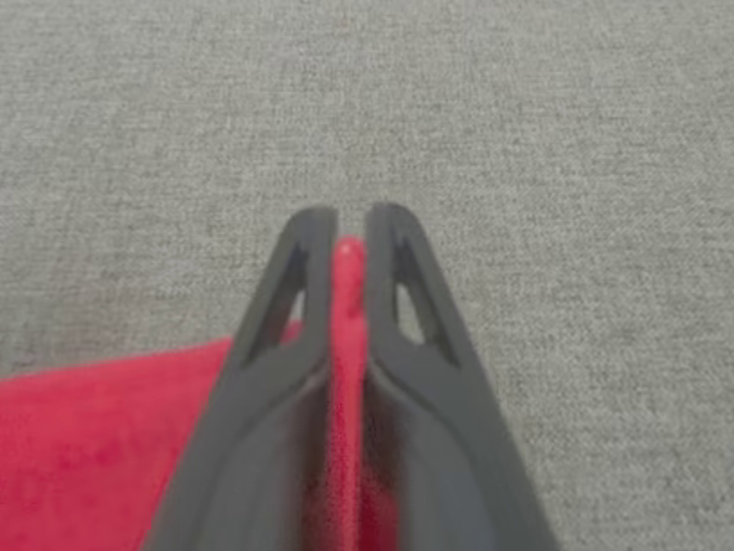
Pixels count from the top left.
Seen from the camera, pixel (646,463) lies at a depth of 139 millimeters.
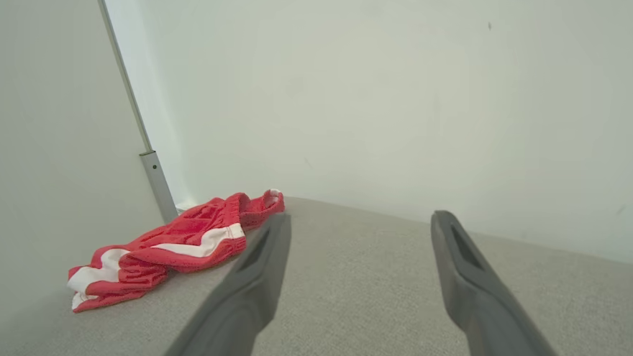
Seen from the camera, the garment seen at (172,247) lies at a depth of 430 millimeters.
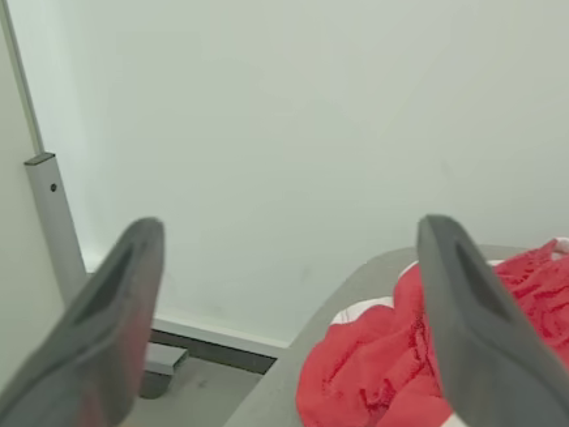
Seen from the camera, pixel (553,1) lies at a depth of 608 millimeters.
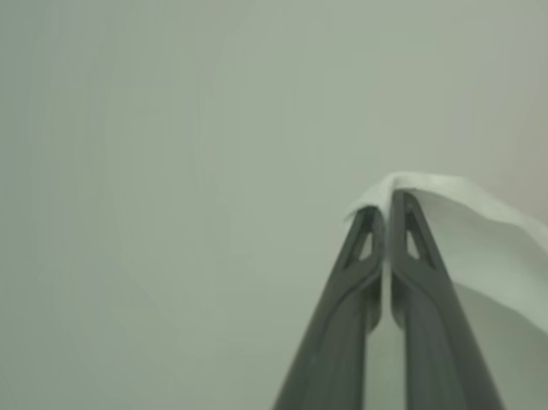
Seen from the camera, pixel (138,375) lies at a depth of 317 millimeters.
